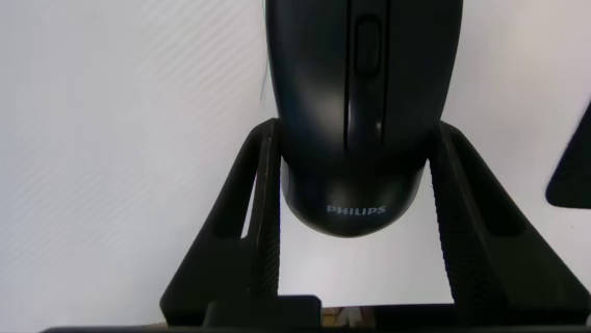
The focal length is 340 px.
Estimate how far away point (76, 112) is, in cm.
19.8
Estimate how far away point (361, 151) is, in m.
0.103
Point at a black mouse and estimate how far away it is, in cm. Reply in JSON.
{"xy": [364, 15], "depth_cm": 9.2}
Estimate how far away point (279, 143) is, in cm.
11.1
